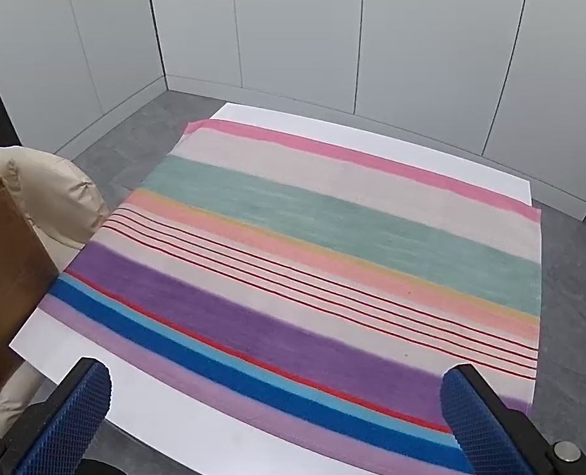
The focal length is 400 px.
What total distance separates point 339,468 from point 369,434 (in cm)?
4.2

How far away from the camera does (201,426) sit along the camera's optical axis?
32.5 cm

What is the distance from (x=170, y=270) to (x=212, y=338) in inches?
4.08

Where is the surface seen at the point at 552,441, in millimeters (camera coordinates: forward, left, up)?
(676, -601, -456)

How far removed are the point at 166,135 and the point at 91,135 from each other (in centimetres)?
32.0

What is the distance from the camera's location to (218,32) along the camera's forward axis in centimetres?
136.2

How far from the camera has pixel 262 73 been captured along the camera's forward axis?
141.0 centimetres

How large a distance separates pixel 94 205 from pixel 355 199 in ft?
1.166

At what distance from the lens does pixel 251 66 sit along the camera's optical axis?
1.410 metres

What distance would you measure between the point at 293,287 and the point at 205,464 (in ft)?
0.678

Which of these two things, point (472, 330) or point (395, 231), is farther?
point (395, 231)

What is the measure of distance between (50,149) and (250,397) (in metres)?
1.336

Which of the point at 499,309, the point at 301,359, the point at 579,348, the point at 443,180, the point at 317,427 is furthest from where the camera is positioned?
the point at 579,348

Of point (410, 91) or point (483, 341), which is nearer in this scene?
point (483, 341)

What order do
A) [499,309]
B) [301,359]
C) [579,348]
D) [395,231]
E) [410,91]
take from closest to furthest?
[301,359]
[499,309]
[395,231]
[579,348]
[410,91]

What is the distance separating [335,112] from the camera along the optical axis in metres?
1.391

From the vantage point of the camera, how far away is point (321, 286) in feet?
1.406

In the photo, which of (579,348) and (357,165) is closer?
(357,165)

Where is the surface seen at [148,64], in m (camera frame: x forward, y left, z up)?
(1.525, 0.617, 0.759)

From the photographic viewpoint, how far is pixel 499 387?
0.341m

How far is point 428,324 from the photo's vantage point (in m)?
0.394

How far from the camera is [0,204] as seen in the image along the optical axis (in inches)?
12.45

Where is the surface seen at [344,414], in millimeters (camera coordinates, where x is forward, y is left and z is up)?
(333, -49, -160)
